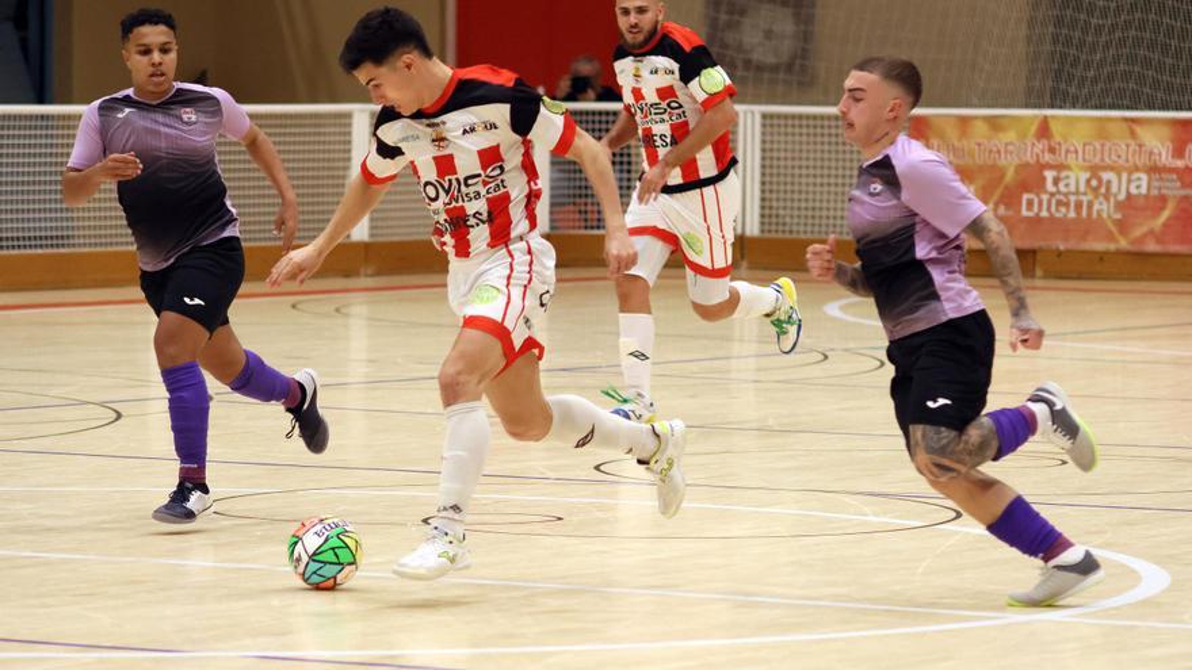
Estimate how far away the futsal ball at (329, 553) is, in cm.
1277.3
